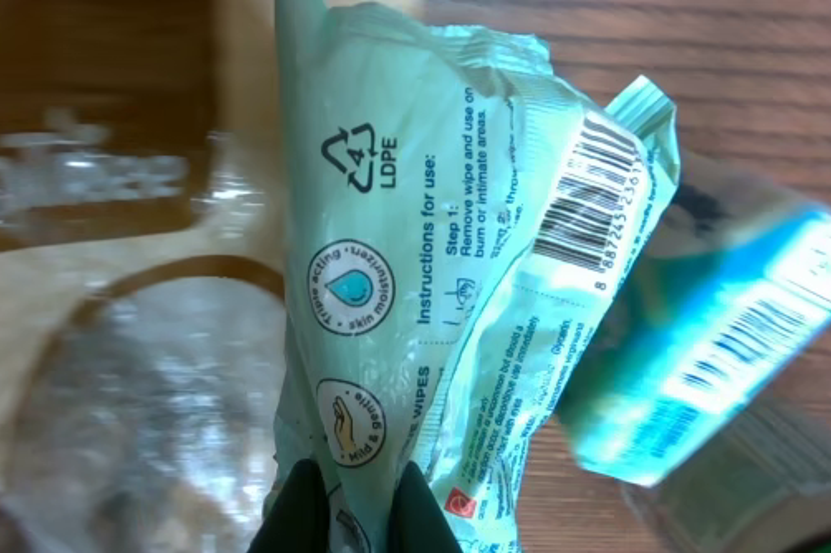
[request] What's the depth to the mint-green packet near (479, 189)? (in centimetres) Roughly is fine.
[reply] 7 cm.
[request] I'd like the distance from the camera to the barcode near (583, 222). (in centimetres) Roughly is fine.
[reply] 9 cm.
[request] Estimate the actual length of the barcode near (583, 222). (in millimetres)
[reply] 23 mm.
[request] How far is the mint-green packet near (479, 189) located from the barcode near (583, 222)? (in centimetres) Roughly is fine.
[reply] 3 cm.
